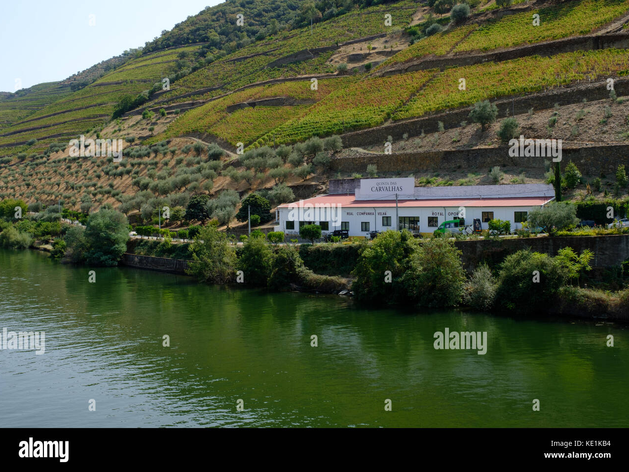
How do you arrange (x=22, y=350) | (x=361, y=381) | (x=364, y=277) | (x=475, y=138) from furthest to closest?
(x=475, y=138) → (x=364, y=277) → (x=22, y=350) → (x=361, y=381)

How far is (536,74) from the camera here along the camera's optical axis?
59177 millimetres

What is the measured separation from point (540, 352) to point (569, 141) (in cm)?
2863

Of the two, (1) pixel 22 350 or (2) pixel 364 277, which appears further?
(2) pixel 364 277

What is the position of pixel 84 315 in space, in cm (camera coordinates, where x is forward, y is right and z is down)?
(3363, -1401, 485)

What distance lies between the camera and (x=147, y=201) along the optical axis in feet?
220

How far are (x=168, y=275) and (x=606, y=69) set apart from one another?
46411mm

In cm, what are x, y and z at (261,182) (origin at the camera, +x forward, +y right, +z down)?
(6297, -608, -605)

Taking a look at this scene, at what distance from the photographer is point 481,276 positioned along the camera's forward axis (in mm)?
31308

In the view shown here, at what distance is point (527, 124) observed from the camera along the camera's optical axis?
5155cm

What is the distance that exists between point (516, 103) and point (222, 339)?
41.0 meters

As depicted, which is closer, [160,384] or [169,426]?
[169,426]

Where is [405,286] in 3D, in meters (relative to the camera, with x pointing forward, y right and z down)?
(32.78, 5.42, 3.00)

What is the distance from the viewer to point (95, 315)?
3363cm

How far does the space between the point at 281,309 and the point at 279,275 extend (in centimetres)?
572

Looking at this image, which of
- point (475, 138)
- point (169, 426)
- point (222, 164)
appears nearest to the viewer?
point (169, 426)

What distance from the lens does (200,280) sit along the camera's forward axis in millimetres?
44254

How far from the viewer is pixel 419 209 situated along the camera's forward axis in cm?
4122

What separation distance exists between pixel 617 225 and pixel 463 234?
355 inches

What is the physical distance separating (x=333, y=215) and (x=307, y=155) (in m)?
20.0

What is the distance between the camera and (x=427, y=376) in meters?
21.4

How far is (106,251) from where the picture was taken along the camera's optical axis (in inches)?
2192

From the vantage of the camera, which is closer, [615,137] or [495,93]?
[615,137]
